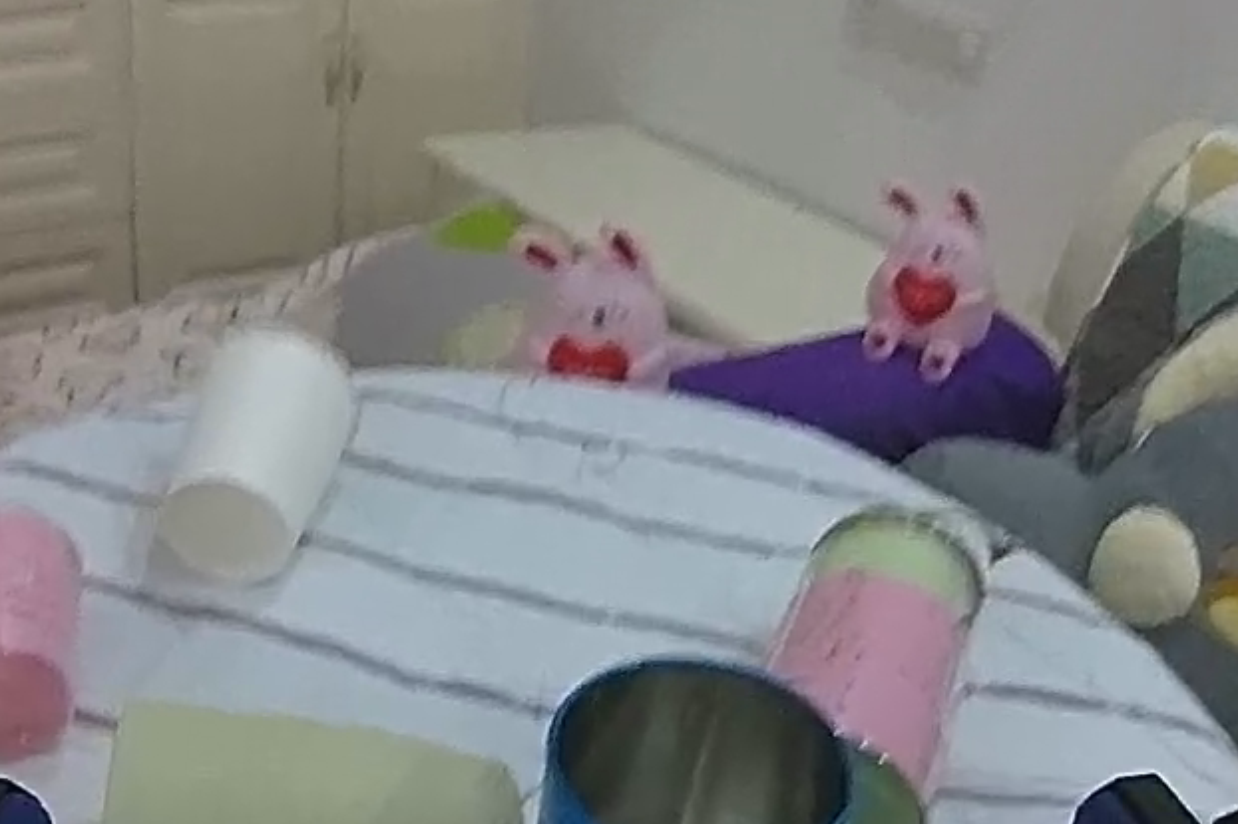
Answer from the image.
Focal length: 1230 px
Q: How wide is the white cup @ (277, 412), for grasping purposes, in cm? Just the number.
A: 5.8
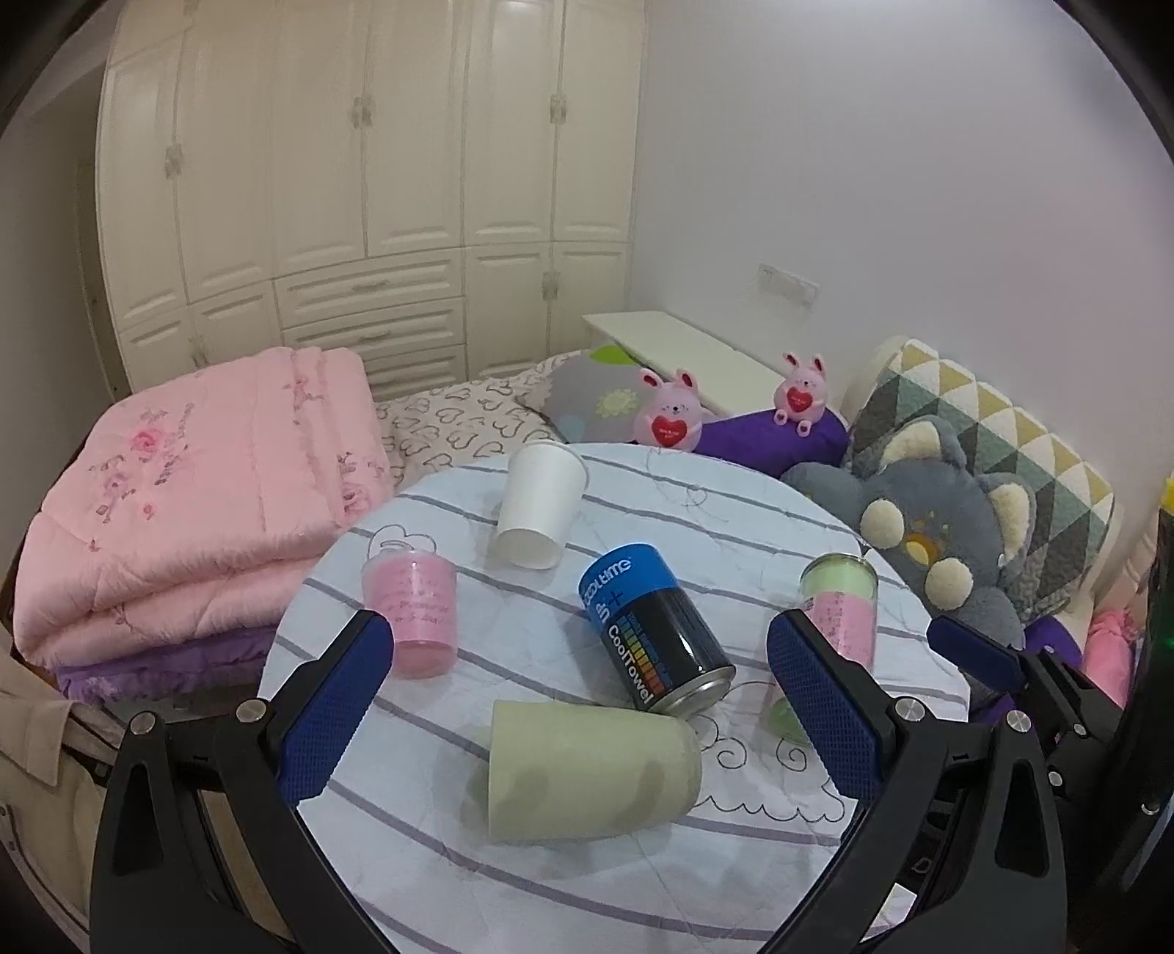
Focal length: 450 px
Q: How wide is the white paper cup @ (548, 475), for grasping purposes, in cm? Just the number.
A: 5.9
